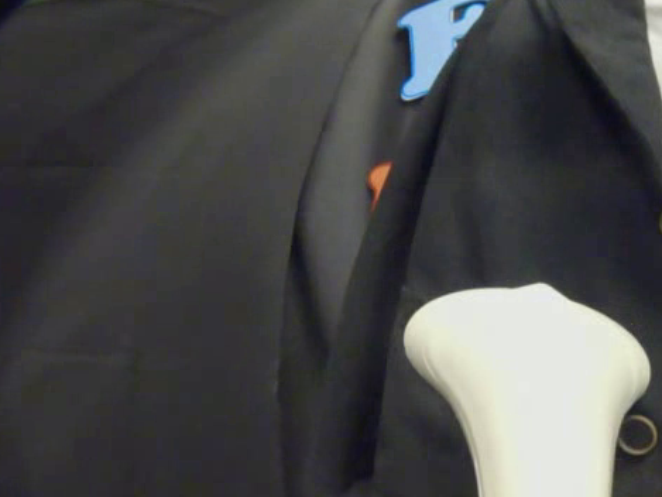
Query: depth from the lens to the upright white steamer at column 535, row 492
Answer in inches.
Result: 4
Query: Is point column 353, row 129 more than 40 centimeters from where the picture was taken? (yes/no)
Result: Yes.
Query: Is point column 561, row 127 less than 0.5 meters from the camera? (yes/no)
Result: Yes.
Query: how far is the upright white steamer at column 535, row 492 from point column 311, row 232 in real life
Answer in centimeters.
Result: 75
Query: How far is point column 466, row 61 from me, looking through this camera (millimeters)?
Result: 314
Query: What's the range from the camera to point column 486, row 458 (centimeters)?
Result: 11
